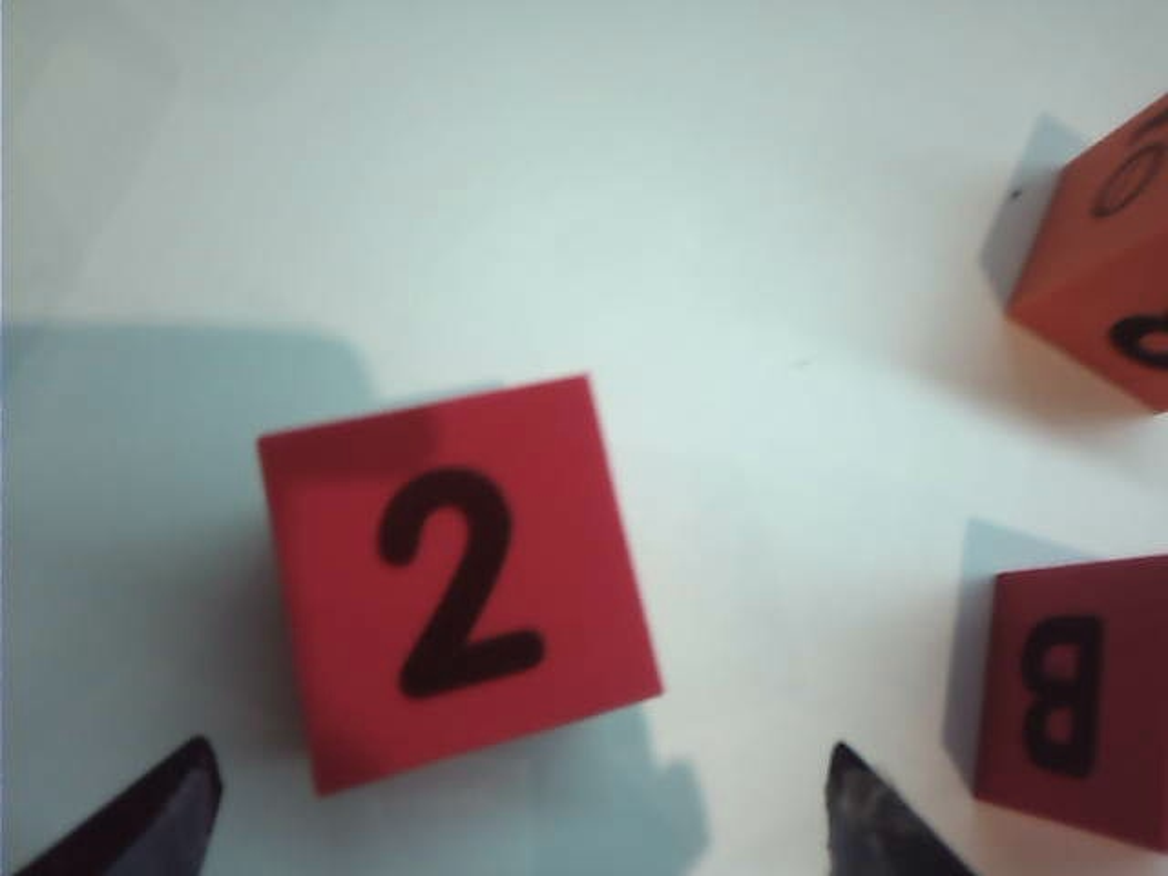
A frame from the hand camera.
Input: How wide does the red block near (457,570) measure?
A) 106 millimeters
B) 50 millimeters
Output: B
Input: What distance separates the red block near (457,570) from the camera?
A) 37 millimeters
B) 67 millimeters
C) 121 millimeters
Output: C
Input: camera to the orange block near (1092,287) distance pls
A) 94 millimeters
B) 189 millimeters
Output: B
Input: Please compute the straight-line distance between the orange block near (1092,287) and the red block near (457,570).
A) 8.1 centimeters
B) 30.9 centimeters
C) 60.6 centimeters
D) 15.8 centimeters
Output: D
